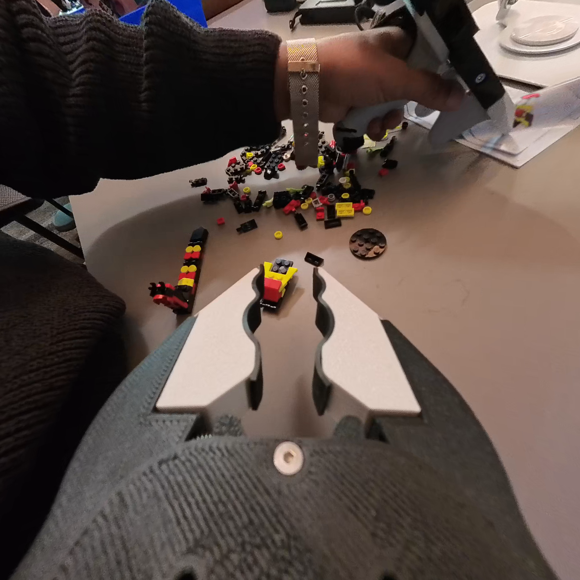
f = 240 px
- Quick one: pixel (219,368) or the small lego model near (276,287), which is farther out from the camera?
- The small lego model near (276,287) is farther.
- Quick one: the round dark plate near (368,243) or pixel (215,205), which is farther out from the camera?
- Pixel (215,205) is farther.
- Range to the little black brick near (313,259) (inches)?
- Depth: 8.8 in.
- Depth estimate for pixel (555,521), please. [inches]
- 4.9 in, roughly.
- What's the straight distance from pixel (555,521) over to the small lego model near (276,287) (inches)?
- Straight line: 8.0 in.
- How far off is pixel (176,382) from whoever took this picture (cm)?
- Pixel (176,382) sits about 6.9 cm away.
